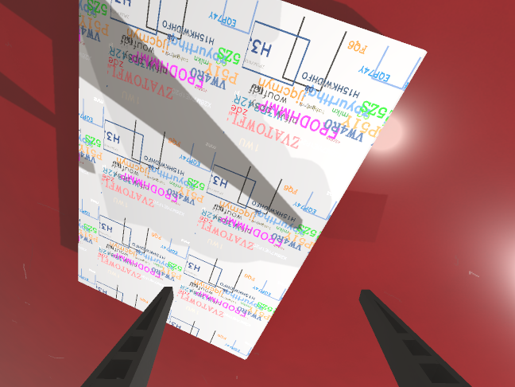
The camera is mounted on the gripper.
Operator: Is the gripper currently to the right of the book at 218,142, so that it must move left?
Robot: yes
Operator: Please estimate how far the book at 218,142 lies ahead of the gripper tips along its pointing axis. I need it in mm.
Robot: 36 millimeters more.
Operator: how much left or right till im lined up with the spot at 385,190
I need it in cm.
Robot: Something like 6.3 centimeters to the right.
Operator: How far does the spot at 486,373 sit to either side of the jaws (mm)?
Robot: Close to 143 millimeters to the right.
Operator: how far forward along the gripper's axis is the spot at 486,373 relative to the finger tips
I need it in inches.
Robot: Around 0.7 inches forward.
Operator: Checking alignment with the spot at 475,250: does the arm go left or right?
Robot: From what I can see, right.
